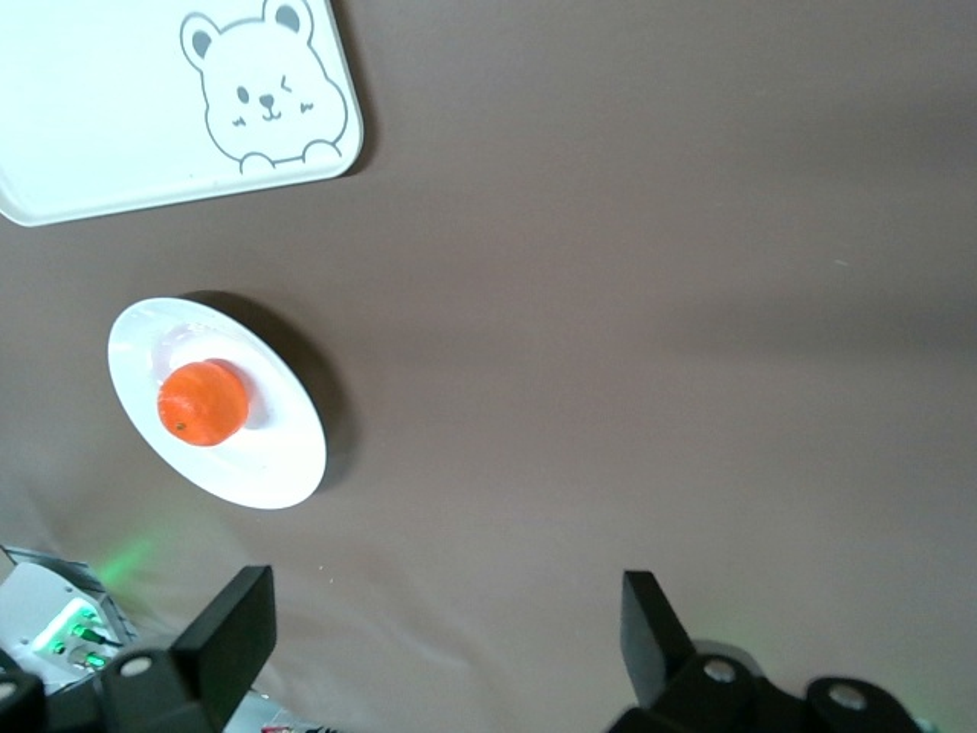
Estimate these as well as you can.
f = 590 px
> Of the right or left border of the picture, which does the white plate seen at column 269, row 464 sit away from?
right
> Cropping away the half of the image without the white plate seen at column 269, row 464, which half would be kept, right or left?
left
